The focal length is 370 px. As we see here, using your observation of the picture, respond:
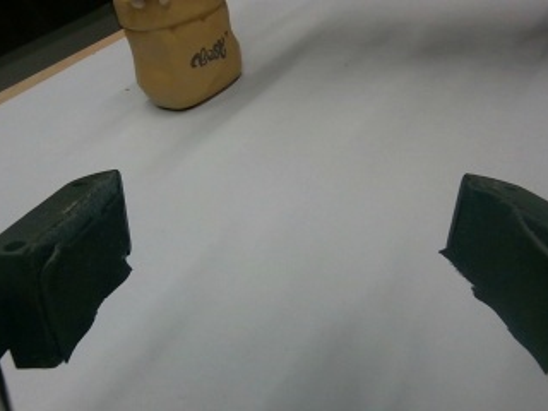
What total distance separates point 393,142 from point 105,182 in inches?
6.75

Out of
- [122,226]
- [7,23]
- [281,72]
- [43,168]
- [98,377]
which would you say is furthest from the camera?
[7,23]

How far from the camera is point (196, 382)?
0.135 m

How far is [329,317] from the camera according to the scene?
0.146 metres

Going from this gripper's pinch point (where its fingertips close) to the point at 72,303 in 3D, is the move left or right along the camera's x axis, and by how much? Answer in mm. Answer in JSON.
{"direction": "left", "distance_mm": 46}

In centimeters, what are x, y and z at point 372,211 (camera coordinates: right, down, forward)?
(4.7, 0.3, 18.1)

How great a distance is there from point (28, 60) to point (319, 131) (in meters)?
1.706

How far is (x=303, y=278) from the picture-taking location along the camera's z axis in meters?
0.161

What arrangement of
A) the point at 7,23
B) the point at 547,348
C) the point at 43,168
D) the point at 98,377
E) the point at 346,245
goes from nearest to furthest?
1. the point at 547,348
2. the point at 98,377
3. the point at 346,245
4. the point at 43,168
5. the point at 7,23

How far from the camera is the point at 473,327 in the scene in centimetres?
13.4

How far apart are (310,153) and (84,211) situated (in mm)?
160

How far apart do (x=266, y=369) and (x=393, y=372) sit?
0.044 metres

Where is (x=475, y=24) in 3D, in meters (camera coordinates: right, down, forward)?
(0.164, -0.148, 0.307)

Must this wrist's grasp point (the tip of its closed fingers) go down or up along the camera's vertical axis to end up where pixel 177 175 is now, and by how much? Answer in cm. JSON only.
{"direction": "up", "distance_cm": 2.6}

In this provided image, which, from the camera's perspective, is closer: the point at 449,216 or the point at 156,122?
the point at 449,216

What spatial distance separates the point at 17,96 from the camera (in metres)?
0.366

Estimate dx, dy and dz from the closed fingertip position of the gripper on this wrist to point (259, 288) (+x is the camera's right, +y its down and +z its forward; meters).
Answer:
(-0.012, 0.028, 0.046)

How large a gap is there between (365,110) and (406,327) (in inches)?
5.95

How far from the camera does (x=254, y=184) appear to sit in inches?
8.25

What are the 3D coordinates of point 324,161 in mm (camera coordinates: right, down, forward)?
(29, -25, 214)

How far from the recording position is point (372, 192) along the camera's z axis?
191mm

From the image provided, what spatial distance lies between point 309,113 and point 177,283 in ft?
0.475

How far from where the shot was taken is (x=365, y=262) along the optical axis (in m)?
0.161

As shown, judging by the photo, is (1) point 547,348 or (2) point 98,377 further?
(2) point 98,377

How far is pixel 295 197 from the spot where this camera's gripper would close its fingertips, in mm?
84

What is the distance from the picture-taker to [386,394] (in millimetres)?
123

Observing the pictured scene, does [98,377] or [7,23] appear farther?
[7,23]
